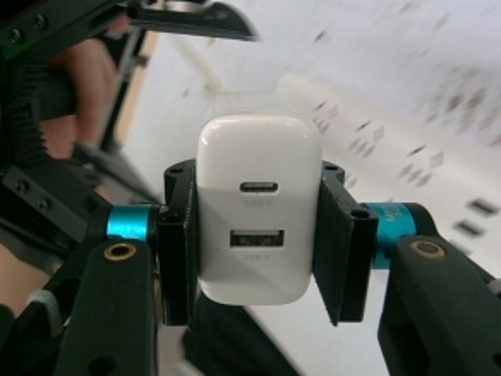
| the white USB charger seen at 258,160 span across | 0.029m |
